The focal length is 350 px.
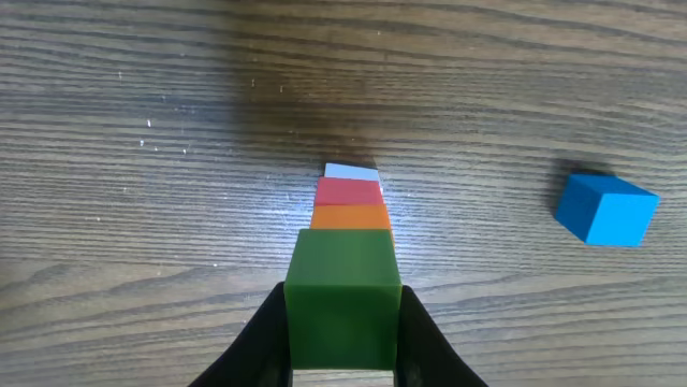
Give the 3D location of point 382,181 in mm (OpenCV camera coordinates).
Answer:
(21, -8, 178)

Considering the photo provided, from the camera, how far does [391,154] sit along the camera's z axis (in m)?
0.17

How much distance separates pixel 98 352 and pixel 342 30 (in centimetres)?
23.9

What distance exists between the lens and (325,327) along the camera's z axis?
0.09 metres

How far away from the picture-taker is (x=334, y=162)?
6.89 inches

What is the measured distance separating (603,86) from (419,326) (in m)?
0.16

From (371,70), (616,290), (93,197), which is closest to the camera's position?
(371,70)

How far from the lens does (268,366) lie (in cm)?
7.4

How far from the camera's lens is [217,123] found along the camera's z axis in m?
0.17

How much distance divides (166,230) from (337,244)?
127mm

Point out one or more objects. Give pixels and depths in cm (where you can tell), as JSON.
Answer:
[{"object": "orange cube", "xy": [351, 217], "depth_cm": 11.8}, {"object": "pale cube", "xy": [351, 171]}, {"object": "blue cube", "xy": [607, 209], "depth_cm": 15.7}, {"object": "red cube", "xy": [348, 191], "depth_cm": 14.0}, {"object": "green cube", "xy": [344, 291], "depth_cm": 8.5}]

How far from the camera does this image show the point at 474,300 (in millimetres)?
206

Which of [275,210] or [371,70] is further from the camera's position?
[275,210]

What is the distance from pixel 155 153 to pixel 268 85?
6.7 cm

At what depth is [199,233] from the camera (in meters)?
0.19

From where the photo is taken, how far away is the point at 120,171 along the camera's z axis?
0.579 ft

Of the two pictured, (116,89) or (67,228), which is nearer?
(116,89)

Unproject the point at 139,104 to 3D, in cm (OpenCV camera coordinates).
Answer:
(-9.6, -4.4, 16.4)
